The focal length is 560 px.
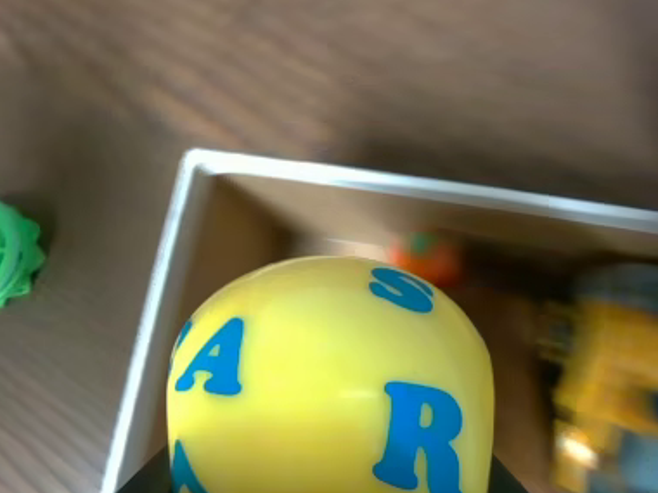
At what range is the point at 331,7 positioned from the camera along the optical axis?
274mm

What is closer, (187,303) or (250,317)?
(250,317)

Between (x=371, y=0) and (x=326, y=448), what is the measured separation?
0.247 metres

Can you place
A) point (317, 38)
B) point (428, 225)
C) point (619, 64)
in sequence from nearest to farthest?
point (428, 225), point (619, 64), point (317, 38)

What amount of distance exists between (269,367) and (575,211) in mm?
104

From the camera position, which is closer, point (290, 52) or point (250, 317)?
point (250, 317)

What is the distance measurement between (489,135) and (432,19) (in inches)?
2.47

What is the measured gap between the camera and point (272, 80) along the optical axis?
27.2 centimetres

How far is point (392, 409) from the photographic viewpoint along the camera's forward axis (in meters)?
0.075

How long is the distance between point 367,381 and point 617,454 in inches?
4.40

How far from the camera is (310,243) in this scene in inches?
9.69

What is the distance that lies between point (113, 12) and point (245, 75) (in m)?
0.083

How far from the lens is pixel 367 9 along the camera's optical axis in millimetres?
271

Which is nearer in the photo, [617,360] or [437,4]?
[617,360]

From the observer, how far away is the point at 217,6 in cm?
28.4

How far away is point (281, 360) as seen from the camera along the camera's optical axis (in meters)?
0.077

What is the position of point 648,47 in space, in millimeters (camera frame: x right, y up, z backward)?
(139, 87, -247)

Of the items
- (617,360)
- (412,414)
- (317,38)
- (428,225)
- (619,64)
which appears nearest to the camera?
(412,414)

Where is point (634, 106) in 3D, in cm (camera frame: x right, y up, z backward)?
(13.1, 6.0, -24.4)

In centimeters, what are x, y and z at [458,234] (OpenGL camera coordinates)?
(4.1, 0.4, -18.1)

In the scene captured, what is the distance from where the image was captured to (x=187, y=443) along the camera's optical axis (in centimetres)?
7.5

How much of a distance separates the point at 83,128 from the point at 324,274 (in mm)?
239

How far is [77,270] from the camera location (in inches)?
10.60
